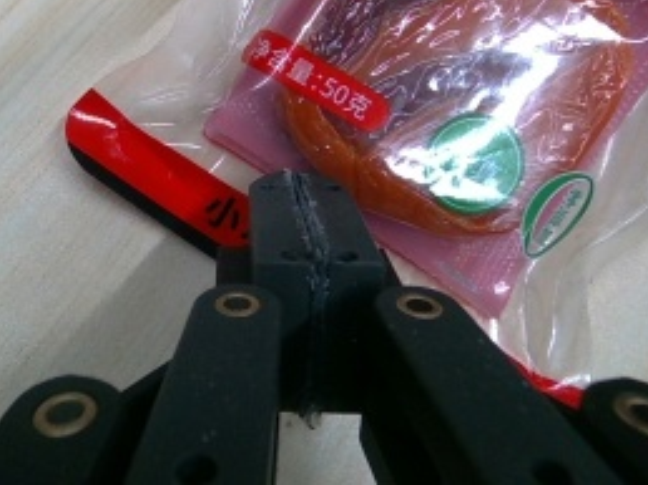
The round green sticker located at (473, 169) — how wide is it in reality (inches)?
0.8 in
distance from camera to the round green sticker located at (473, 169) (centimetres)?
11.0 cm
